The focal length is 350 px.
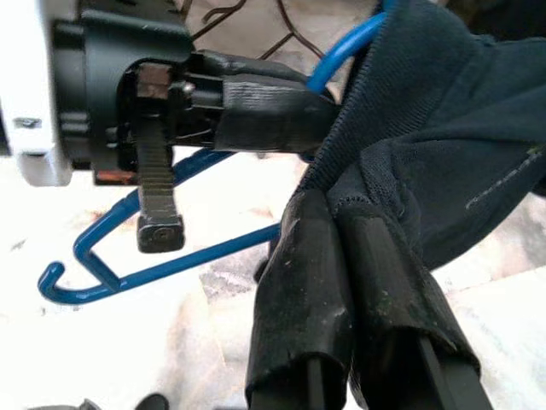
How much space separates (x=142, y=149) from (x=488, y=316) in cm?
99.4

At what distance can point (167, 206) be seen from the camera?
0.10 meters

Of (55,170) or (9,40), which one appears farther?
(55,170)

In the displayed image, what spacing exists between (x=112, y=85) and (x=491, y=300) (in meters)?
1.02

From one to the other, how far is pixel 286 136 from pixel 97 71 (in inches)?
2.47

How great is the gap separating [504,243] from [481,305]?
0.19 meters

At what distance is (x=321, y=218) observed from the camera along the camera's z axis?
0.241ft

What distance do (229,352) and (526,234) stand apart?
2.817ft

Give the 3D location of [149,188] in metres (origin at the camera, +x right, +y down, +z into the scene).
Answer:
(-0.037, -0.004, 0.102)

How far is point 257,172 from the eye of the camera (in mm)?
956

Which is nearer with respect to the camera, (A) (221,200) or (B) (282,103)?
(B) (282,103)

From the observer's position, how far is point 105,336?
2.474 feet

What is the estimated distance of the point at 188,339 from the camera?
763 millimetres

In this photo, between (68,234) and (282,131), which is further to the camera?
(68,234)

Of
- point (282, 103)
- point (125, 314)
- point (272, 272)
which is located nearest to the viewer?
point (272, 272)

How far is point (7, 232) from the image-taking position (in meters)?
0.85

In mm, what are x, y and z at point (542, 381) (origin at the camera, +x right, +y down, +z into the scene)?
(632, 420, 805)

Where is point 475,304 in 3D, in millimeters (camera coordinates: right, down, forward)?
(513, 259, 864)

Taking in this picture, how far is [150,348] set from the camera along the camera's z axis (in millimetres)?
751

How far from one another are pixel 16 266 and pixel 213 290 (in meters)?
0.47

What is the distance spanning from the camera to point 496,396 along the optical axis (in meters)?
0.78

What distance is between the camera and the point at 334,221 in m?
0.07

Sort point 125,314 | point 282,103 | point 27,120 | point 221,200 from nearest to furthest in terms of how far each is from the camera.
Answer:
1. point 27,120
2. point 282,103
3. point 125,314
4. point 221,200
